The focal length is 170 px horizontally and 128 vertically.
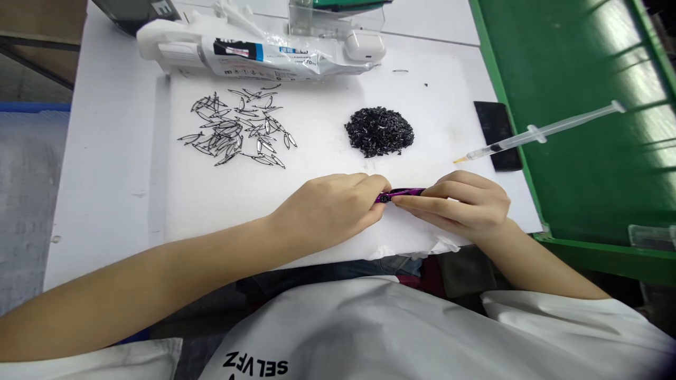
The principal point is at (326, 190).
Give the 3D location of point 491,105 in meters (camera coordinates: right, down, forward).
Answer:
(0.269, -0.184, 0.272)

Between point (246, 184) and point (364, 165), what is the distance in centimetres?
14.2

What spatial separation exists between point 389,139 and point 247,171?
176 mm

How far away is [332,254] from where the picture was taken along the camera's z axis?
181mm

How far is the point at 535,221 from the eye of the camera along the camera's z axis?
0.878 ft

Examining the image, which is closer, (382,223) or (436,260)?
(382,223)

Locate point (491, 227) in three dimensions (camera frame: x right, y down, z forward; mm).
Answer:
(132, 39, 133)

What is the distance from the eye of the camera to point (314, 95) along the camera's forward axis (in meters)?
0.213

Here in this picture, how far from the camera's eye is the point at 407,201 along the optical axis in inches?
6.07

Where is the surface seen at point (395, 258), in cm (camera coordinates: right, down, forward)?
(13.4, 17.6, 32.3)

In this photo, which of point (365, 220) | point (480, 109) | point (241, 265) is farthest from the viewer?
point (480, 109)

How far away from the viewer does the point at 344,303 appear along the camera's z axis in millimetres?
257

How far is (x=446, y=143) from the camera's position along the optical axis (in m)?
0.236

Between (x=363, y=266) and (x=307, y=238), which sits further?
(x=363, y=266)

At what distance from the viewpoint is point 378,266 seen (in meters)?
0.358

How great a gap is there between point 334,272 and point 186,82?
44.6cm

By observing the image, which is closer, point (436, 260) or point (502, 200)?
point (502, 200)

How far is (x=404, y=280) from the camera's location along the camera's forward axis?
338 millimetres

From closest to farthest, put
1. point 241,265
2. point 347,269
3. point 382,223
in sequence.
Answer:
point 241,265 < point 382,223 < point 347,269

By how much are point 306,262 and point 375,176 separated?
136 mm

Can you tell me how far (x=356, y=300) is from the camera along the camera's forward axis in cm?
25.7

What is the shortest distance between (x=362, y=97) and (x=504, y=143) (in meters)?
0.182

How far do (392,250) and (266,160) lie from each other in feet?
0.642
